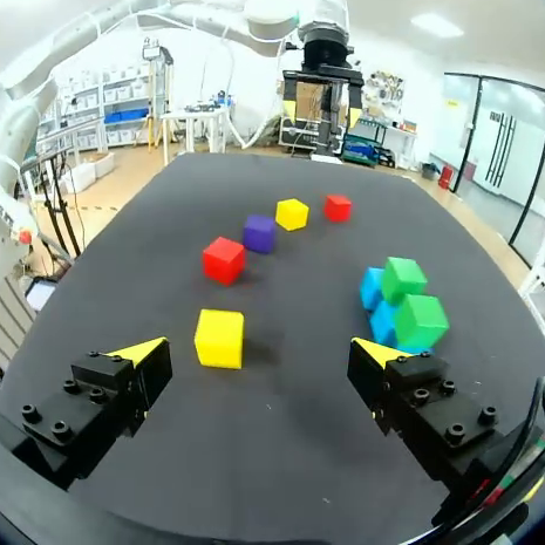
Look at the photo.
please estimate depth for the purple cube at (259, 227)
The depth is 27.2 centimetres.
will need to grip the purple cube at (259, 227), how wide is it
Best guess: 3.4 centimetres.
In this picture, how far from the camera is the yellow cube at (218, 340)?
About 15.4 centimetres.
